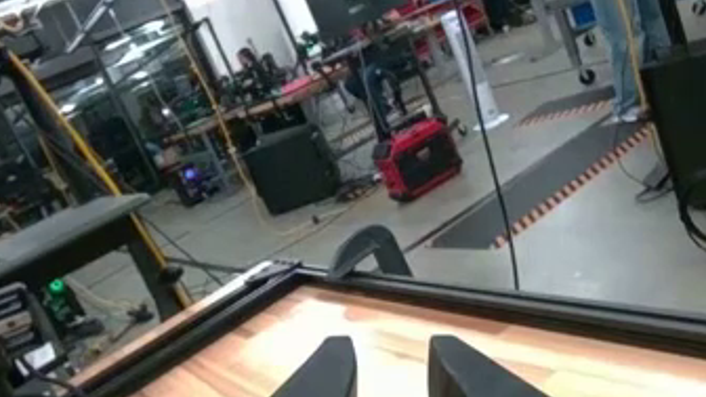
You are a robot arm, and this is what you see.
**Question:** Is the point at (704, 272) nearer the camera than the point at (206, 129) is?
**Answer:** Yes

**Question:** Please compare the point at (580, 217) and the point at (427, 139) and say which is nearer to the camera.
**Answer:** point at (580, 217)

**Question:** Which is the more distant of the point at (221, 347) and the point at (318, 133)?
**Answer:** point at (318, 133)

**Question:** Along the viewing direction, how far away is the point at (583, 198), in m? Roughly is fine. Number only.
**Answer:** 2.9

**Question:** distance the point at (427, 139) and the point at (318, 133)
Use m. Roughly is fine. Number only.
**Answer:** 0.9

